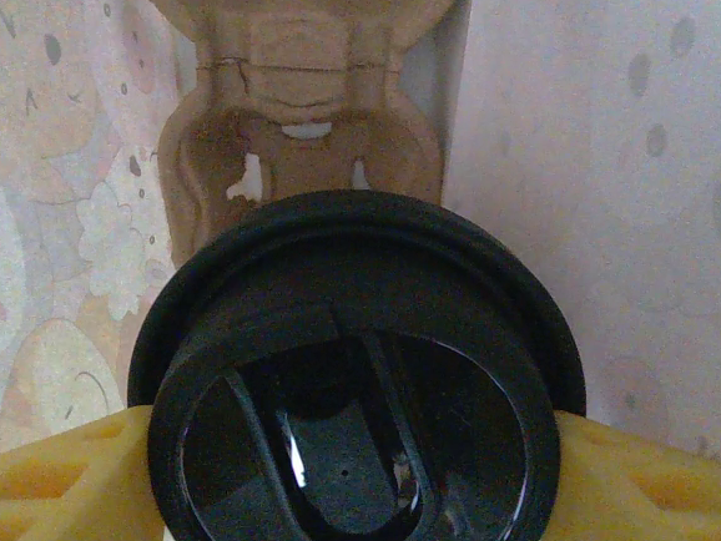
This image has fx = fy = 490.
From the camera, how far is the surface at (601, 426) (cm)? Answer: Depth: 8.4 cm.
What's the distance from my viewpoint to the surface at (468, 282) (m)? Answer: That's 0.086 m.
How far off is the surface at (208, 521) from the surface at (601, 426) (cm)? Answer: Estimated: 6.9 cm.
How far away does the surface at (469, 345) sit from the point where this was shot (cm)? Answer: 7.3 cm from the camera.
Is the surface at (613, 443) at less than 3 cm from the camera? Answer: no
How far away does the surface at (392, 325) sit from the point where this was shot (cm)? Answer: Depth: 7.1 cm.
